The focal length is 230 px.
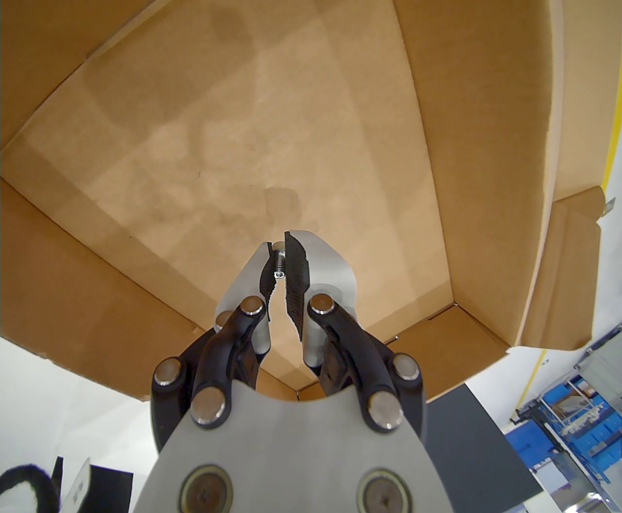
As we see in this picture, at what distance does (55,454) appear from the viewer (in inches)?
9.64

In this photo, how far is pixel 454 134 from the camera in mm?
121

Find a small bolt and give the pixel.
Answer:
(280, 263)

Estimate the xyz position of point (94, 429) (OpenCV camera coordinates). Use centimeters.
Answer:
(-21.4, 19.1, 22.9)

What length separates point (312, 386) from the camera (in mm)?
261

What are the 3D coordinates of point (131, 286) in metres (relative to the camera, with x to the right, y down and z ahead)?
(-0.101, 0.024, 0.141)

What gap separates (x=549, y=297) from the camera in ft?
0.532

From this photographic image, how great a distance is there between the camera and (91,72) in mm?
91

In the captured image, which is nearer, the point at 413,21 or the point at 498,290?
the point at 413,21

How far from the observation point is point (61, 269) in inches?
4.28

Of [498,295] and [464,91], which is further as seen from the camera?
[498,295]

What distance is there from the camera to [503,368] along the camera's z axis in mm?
2477

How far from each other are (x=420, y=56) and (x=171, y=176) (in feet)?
0.451

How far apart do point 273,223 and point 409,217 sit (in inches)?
3.96

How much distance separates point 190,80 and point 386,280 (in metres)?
0.188

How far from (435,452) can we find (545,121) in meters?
0.924

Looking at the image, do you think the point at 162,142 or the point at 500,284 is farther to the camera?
the point at 500,284

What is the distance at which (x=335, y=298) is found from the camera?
96 mm
